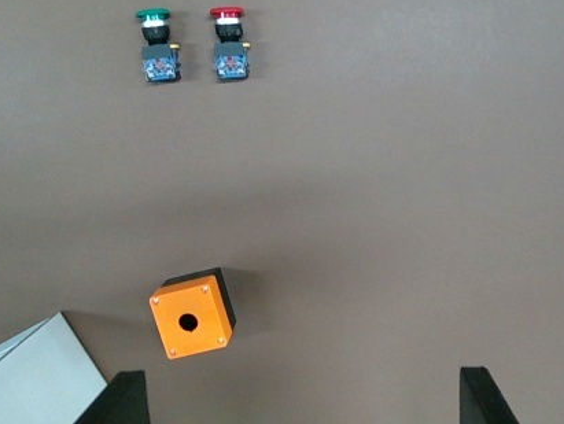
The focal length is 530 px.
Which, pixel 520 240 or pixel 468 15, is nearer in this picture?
pixel 468 15

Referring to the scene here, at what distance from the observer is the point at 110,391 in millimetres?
144

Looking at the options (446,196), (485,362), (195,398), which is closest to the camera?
(446,196)

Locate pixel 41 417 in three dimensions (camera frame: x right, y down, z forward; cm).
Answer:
(-24.7, 21.3, 58.8)

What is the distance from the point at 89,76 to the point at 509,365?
0.63 m

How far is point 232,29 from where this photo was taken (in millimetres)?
592

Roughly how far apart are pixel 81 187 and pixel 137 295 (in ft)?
0.50

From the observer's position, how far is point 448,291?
2.149ft

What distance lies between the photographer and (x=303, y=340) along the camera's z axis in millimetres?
689

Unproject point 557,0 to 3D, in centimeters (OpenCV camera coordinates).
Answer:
(31.6, -24.3, 56.6)

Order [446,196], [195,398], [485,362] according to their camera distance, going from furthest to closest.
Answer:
[195,398], [485,362], [446,196]

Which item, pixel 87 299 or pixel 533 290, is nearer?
pixel 533 290

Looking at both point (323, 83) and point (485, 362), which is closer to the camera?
point (323, 83)

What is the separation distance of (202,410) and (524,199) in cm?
49.6

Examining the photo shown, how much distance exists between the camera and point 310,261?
665 millimetres

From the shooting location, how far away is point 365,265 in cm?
65.9

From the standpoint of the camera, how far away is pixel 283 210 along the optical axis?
2.148 feet

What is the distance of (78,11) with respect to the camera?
0.63m

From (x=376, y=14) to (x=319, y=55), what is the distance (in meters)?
0.08

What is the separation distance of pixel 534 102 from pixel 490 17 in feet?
0.37

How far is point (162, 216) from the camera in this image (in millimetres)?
672

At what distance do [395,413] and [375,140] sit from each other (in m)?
0.36

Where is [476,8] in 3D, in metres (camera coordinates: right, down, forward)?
(0.224, -0.234, 0.578)
